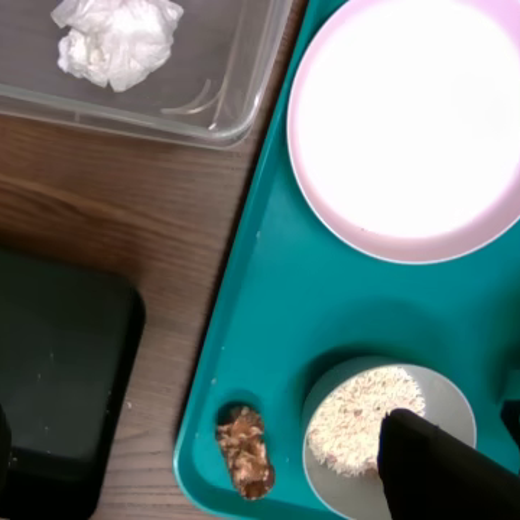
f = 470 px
If this photo were printed on thin paper and viewed from the front, which side would the teal tray seen at [475, 317] be on, left or right?
Answer: right
If you stood in front of the camera, facing it, which way, right or left, would you turn your head to look straight at the teal tray seen at [475, 317]?
Answer: left
Would packing the white tissue seen at [116, 45] away shrink the tally of items right of the gripper in the camera's view?
Answer: no
A stop to keep the white tissue seen at [116, 45] from being dragged toward the gripper should go on which side of the white tissue seen at [116, 45], right or left, in the camera's view?
Answer: right
